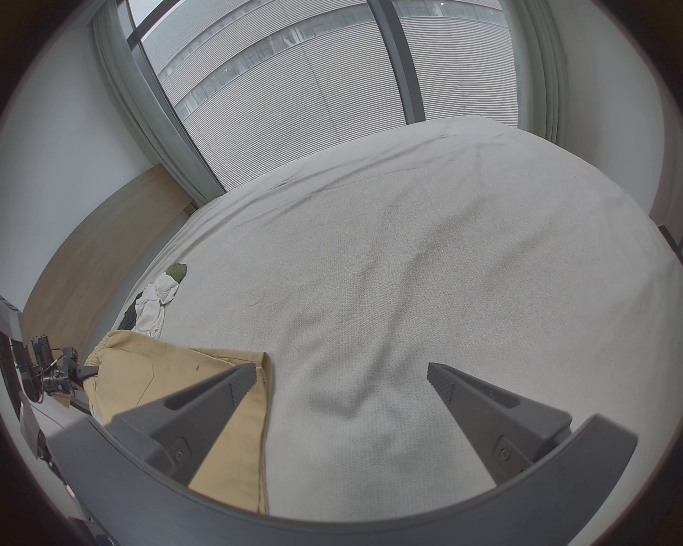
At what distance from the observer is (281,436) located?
13.0 cm

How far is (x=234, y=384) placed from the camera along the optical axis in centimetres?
6.9

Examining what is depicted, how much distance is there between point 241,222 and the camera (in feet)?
1.664

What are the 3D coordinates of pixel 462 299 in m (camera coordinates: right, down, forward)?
(0.117, 0.024, 0.157)

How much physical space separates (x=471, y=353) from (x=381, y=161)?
501 mm

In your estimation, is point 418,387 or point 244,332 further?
point 244,332

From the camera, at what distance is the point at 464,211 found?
23.0 cm

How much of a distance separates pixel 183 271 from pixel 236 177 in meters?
0.985

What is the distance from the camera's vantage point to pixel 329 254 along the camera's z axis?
0.882ft

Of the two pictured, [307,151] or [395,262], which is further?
[307,151]

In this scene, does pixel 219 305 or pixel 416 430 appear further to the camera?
pixel 219 305

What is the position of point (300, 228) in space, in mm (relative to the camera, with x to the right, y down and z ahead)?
(-78, -89, 350)

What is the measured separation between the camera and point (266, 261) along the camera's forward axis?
0.318m

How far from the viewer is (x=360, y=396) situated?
0.135 metres

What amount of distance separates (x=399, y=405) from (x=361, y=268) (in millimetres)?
155

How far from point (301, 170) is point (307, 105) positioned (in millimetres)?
562

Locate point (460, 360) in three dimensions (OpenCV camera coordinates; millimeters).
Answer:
(97, 70, 125)

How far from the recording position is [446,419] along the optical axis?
102mm

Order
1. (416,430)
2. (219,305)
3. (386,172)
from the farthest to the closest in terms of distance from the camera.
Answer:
(386,172) → (219,305) → (416,430)

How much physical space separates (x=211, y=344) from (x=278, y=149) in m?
1.187

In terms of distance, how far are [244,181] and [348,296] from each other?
4.412 feet

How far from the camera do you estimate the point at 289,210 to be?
42.8cm

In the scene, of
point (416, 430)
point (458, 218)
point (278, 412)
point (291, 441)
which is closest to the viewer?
point (416, 430)
